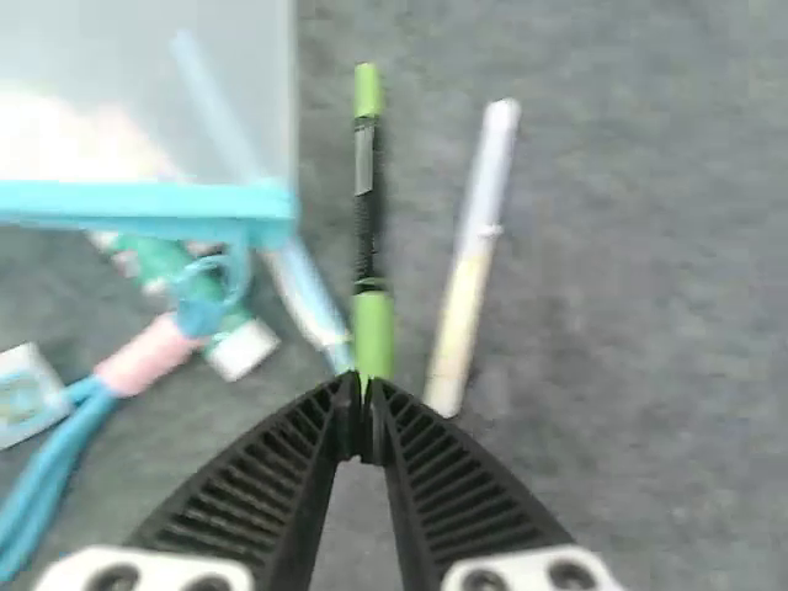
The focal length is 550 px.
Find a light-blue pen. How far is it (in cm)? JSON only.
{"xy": [308, 303], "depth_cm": 20.5}
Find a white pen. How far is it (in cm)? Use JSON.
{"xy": [474, 246], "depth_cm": 22.8}
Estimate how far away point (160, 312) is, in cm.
19.5
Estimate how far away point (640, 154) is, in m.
0.267
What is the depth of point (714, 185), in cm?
27.3
